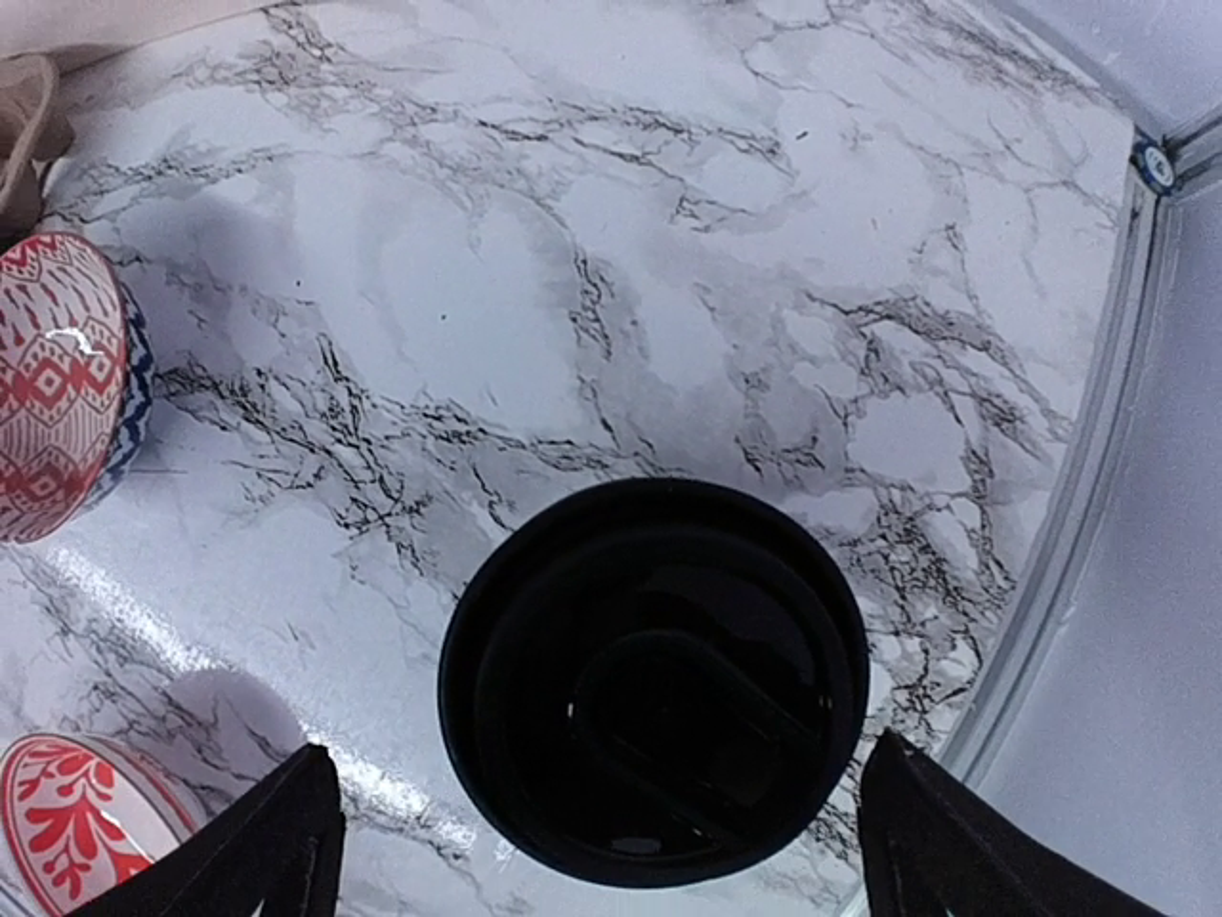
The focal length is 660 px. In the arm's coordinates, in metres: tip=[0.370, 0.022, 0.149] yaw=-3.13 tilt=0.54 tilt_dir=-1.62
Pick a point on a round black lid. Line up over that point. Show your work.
Round black lid: at (652, 682)
Spot straight below the gripper: (598, 749)
Gap right in the image ≈ 0.010 m
Gap up in the image ≈ 0.012 m
Image right, in the arm's axes = (cos(yaw), sin(yaw)) = (cos(-3.13), sin(-3.13)) = (-1.000, -0.012)
Image up, in the arm's axes = (-sin(yaw), cos(yaw)) = (0.012, -1.000)
Move = gap right * image right + gap up * image up = 0.010 * (-1.000, -0.012) + 0.012 * (0.012, -1.000) = (-0.010, -0.012) m
New position = tip + move = (0.370, 0.022) + (-0.010, -0.012) = (0.360, 0.010) m
Distance to move = sqrt((-0.010)^2 + (-0.012)^2) = 0.016 m
Lined up to begin with (within 0.02 m)? 0.016 < 0.02, so yes
